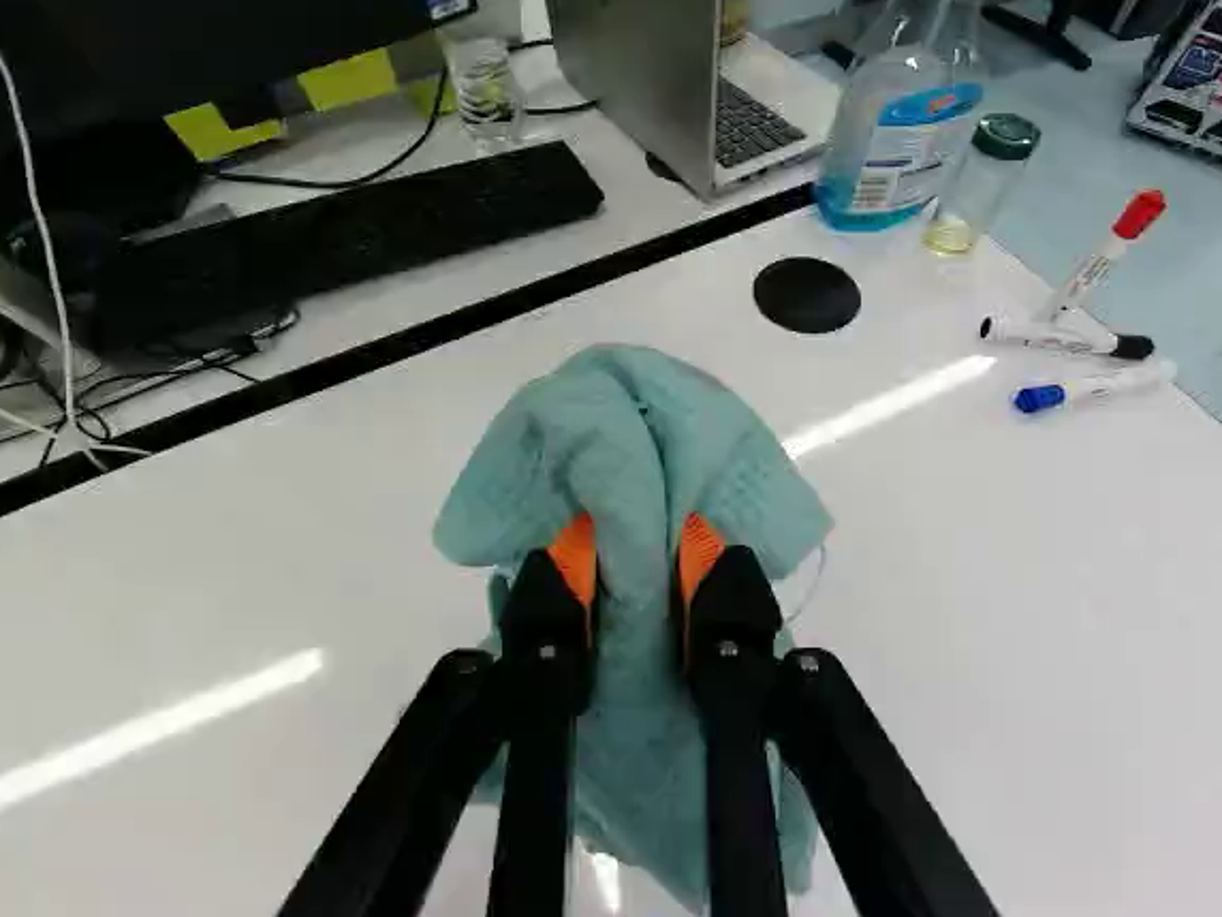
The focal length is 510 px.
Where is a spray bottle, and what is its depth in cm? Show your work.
Location: (902, 92)
Edge pixels: (857, 57), (981, 96)
Apparent size = √((981 − 857)² + (96 − 57)²) = 130 px
Actual size ≈ 10.2 cm
Depth = focal length × actual size ÷ apparent size = 510 × 10.2 ÷ 130 = 40.0 cm
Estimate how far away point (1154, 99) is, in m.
1.779
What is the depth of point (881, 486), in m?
0.349
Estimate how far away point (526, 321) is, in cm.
43.4
